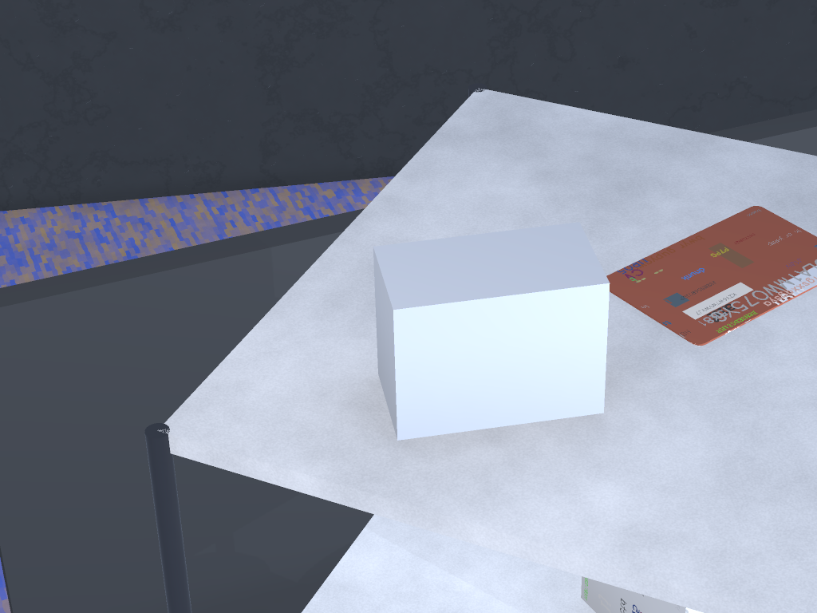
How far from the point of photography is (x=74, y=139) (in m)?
3.31

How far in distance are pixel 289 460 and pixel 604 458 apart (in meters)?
0.10

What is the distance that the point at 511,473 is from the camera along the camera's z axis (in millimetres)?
612

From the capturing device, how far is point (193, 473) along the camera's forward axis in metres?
1.20

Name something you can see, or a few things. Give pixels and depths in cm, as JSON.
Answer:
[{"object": "block", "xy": [491, 330], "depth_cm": 60.9}]

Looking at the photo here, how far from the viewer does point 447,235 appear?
2.403 ft

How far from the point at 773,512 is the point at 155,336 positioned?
0.60 m

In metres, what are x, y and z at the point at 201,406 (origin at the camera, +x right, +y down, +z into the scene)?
(-0.071, 0.034, 0.645)

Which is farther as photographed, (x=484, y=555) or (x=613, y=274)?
(x=484, y=555)

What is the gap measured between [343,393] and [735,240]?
0.571ft

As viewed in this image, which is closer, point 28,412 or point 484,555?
point 484,555

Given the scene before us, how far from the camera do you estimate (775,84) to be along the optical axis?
343.7cm

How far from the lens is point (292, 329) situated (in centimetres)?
68.2

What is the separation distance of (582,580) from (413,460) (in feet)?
0.62

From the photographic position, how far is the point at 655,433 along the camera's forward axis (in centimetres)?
62.8

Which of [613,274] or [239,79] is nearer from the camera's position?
[613,274]

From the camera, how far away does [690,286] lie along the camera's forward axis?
2.288 feet

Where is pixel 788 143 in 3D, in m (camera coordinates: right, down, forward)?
(0.248, -0.107, 1.230)
